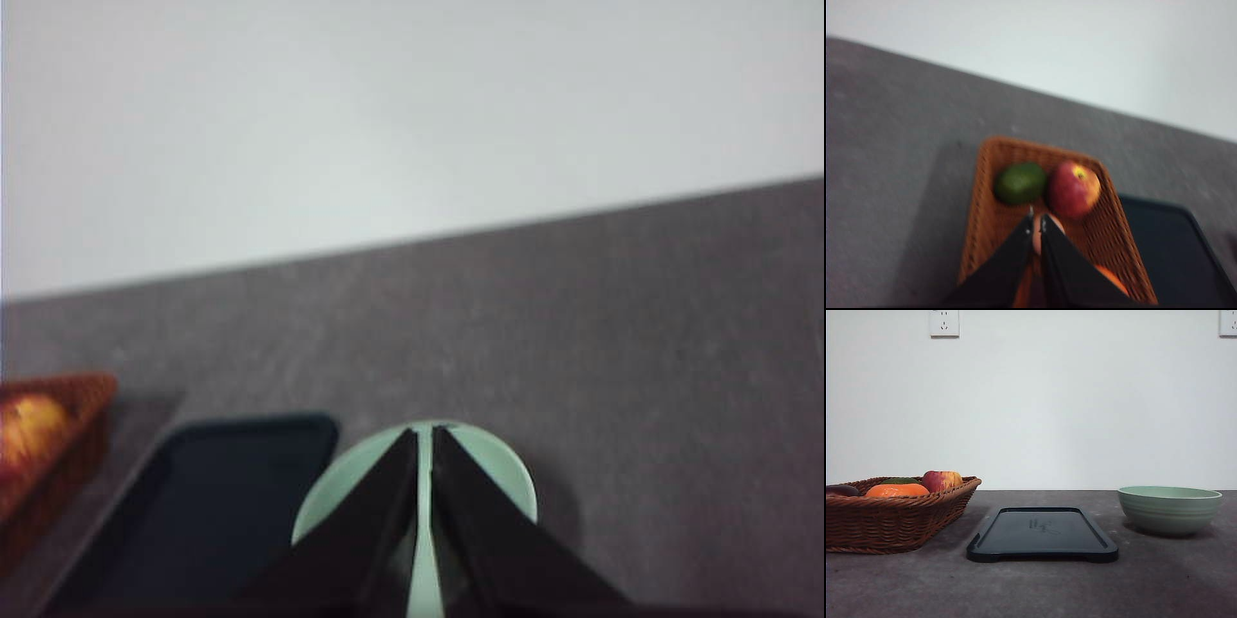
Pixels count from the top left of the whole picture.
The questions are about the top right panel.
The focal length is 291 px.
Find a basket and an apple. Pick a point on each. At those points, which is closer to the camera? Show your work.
Basket: pixel (986, 211), depth ≈ 33.8 cm
Apple: pixel (1074, 189), depth ≈ 37.6 cm
Compare the depths: 33.8 < 37.6
Answer: basket
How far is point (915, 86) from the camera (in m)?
0.58
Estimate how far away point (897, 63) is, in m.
0.63
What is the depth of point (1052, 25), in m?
0.65
